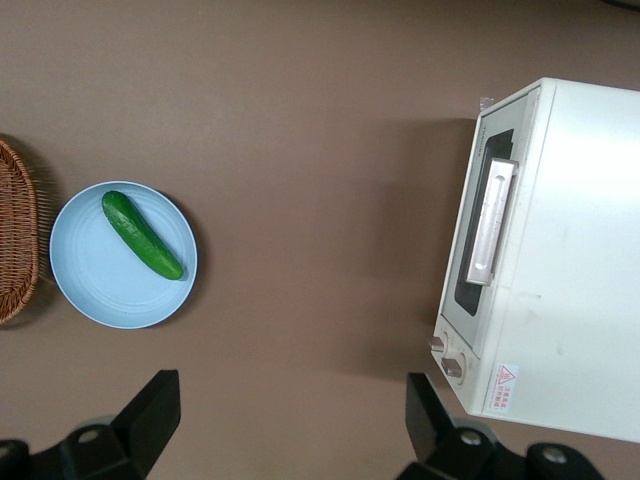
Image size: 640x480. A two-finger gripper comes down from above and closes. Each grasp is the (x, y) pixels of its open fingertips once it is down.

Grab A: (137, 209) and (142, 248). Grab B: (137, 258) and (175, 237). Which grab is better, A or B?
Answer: B

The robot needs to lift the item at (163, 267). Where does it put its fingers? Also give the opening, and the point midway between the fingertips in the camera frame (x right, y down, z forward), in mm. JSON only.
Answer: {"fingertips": [[165, 287], [189, 315]], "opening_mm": 58, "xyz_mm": [-233, 97, 609]}

